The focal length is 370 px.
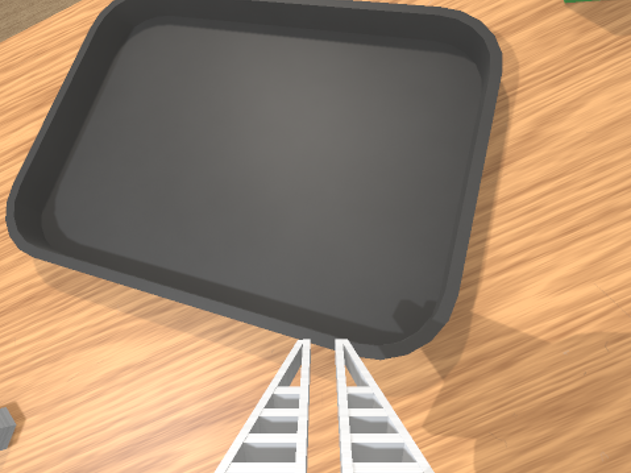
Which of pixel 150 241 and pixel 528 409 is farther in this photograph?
pixel 150 241

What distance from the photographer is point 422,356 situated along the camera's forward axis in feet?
0.51

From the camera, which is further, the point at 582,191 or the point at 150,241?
the point at 150,241

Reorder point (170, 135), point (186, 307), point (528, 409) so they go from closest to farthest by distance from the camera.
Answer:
point (528, 409) → point (186, 307) → point (170, 135)

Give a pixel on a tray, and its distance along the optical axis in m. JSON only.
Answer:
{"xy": [270, 160], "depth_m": 0.192}

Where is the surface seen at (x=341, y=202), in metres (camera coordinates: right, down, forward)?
(0.013, -0.017, 0.178)

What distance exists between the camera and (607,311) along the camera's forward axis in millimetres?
149

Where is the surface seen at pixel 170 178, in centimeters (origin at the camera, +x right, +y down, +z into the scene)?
(-7.9, -3.2, 19.9)

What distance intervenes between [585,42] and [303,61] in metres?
0.14

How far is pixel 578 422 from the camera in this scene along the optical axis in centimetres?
14.1

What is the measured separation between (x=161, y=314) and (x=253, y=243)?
58 millimetres

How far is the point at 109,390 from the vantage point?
0.580 feet

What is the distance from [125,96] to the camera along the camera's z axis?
22.1cm

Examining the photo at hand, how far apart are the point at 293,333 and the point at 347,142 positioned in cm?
9.8

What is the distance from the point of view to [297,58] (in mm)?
206

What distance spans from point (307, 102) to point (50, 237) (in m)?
0.16

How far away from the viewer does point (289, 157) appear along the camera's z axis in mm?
190

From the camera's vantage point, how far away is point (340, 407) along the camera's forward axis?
9.1 centimetres
